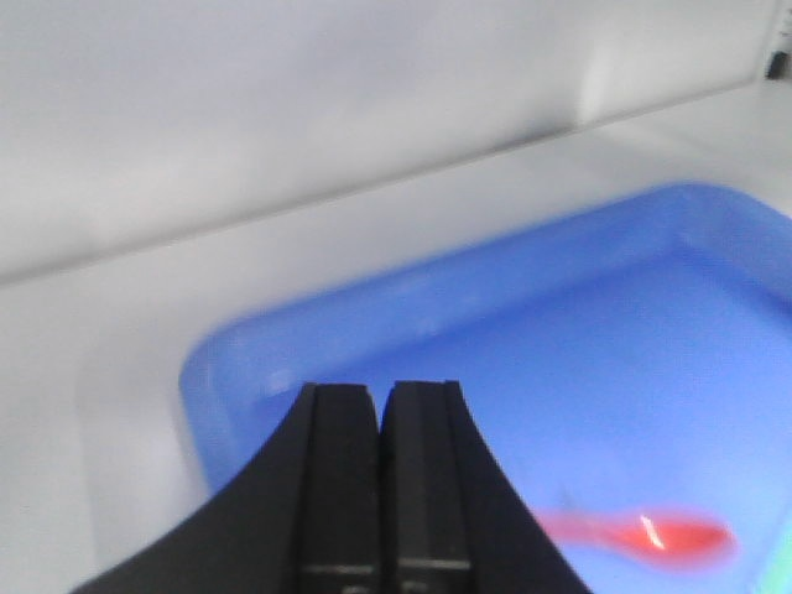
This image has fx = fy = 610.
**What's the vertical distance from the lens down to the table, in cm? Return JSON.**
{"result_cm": 22.2}

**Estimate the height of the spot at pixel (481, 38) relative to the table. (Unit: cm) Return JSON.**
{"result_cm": 8.7}

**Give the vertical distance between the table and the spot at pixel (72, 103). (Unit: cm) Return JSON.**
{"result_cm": 9.5}

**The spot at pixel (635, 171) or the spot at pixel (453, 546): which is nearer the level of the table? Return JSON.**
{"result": "spot at pixel (635, 171)"}

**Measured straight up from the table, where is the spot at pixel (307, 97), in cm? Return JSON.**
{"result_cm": 7.2}

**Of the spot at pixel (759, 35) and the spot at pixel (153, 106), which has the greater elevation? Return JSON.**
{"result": "spot at pixel (153, 106)"}

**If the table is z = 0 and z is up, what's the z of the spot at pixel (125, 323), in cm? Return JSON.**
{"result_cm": 0.0}

